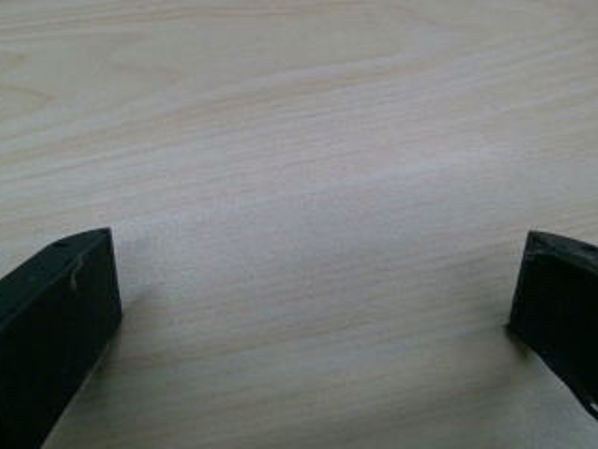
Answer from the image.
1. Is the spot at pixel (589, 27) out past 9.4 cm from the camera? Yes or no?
Yes.
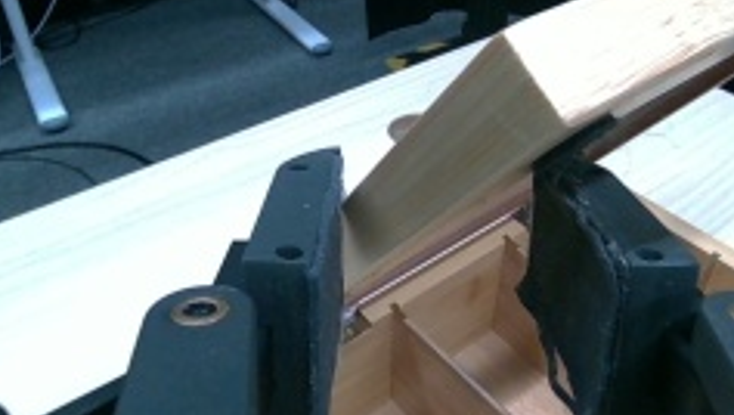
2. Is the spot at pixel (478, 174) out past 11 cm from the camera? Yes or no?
No.
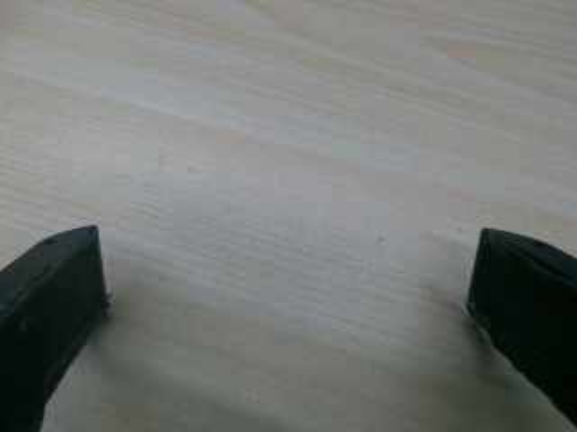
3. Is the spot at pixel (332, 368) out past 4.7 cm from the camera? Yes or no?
Yes.
